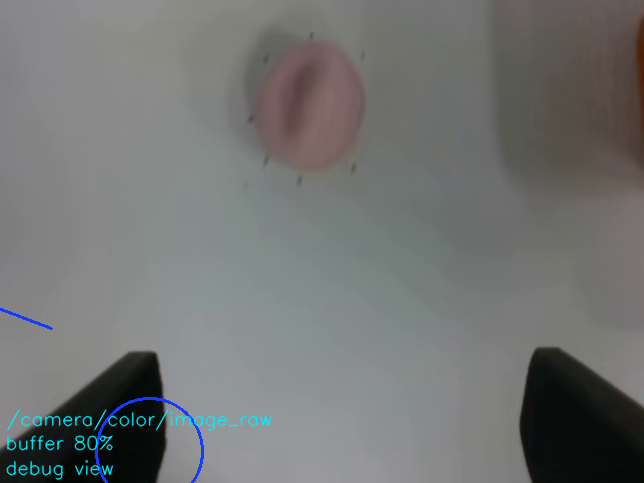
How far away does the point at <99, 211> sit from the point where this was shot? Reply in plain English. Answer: The point at <99, 211> lies at roughly 35.3 cm from the camera.
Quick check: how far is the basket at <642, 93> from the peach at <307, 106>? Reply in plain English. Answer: Straight-line distance, the basket at <642, 93> to the peach at <307, 106>: 24.8 cm.
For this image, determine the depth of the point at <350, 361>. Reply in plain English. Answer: The distance from the camera to the point at <350, 361> comes out to 36.3 cm.
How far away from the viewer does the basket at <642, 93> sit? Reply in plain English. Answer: The camera sees the basket at <642, 93> at a depth of 36.4 cm.
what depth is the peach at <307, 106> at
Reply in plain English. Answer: Looking through the camera, the peach at <307, 106> is about 31.9 cm away.
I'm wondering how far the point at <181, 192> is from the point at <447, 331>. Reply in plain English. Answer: The segment joining the point at <447, 331> and the point at <181, 192> has a length of 21.8 cm.
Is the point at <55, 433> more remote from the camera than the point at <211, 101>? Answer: Nope.
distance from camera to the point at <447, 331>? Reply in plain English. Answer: From where the picture was taken, the point at <447, 331> is about 36.6 cm away.
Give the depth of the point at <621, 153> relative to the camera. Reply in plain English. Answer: The camera sees the point at <621, 153> at a depth of 36.8 cm.
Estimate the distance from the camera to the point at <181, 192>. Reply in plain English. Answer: The image puts the point at <181, 192> at a depth of 35.6 cm.
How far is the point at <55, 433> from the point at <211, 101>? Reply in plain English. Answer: Measured in 3D, the distance from the point at <55, 433> to the point at <211, 101> is 30.9 cm.
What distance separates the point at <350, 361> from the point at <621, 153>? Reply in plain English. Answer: Straight-line distance, the point at <350, 361> to the point at <621, 153>: 25.1 cm.
